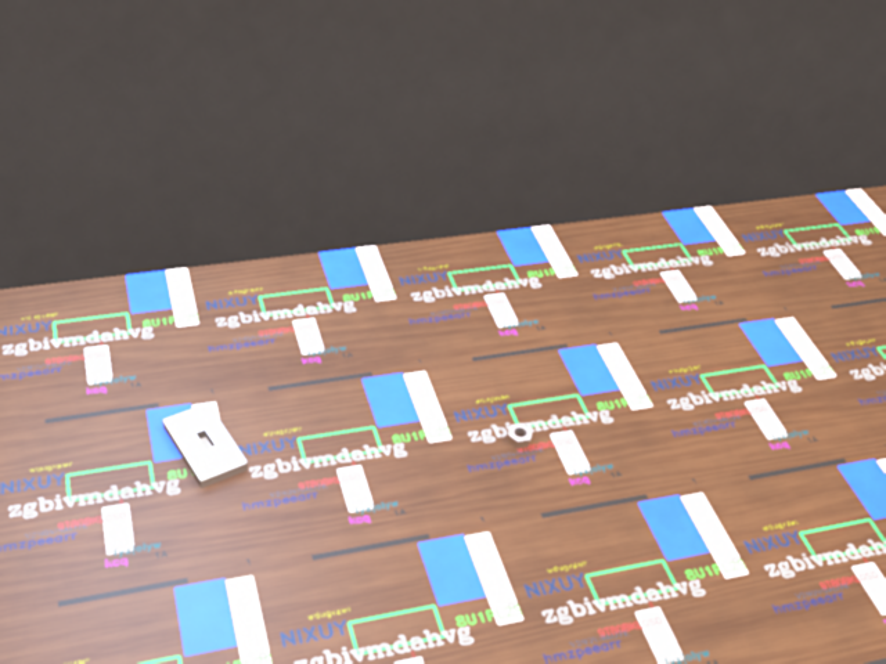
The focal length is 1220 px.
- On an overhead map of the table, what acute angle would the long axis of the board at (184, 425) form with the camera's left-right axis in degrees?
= 57
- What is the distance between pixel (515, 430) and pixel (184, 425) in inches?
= 9
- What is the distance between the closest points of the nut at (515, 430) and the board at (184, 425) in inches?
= 7
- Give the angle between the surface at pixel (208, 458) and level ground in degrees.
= 0
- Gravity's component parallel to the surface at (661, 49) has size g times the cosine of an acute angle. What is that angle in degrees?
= 0
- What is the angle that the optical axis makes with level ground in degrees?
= 42
